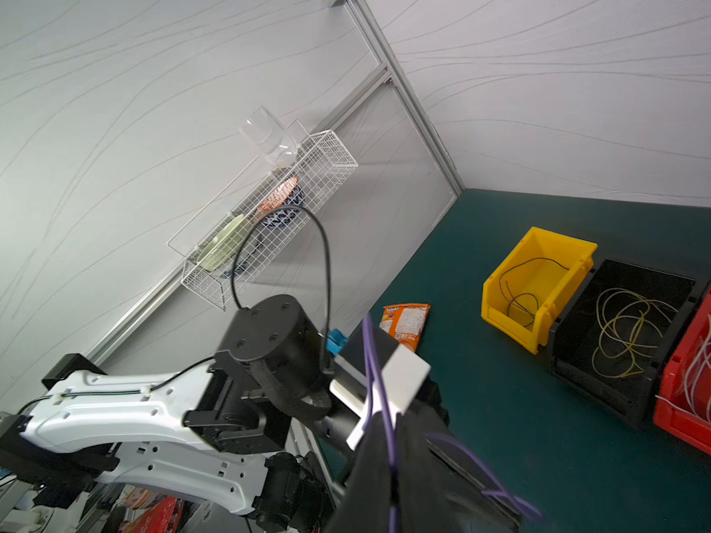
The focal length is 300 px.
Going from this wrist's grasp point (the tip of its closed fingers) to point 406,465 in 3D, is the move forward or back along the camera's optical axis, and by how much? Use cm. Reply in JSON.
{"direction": "back", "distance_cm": 2.4}

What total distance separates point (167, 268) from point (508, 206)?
0.800 meters

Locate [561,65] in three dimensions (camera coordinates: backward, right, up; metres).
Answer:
(-0.480, 0.361, 0.330)

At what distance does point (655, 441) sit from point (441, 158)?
2.376 ft

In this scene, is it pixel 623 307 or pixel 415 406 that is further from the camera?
pixel 623 307

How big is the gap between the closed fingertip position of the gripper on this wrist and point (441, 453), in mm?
135

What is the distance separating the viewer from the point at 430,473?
0.222 ft

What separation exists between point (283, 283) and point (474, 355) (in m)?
0.474

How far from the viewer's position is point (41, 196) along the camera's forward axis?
22.38 inches

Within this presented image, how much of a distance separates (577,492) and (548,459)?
0.043 meters

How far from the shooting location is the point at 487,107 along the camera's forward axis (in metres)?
0.658

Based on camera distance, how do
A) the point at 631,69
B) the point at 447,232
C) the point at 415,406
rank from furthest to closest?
the point at 447,232, the point at 631,69, the point at 415,406

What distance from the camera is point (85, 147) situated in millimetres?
572

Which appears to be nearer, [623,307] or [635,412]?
[635,412]

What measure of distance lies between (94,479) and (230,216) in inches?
16.95

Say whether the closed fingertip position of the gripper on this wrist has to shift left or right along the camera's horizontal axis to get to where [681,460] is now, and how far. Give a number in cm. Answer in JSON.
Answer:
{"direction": "right", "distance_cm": 34.9}

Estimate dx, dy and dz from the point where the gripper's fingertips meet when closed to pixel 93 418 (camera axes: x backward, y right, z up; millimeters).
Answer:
(-219, -254, -84)

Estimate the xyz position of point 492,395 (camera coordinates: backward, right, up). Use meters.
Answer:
(-0.475, 0.228, -0.198)

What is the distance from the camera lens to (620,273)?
0.400m

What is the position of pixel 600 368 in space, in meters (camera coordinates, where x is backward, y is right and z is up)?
(-0.393, 0.350, -0.137)

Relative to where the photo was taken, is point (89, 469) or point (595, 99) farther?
point (595, 99)

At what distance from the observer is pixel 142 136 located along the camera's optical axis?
0.596 metres

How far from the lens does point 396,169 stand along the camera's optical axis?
810 mm

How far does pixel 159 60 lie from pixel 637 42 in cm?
78.2

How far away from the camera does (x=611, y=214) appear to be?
1.756 ft

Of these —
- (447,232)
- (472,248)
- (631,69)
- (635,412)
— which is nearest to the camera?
(635,412)

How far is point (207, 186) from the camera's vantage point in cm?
65.3
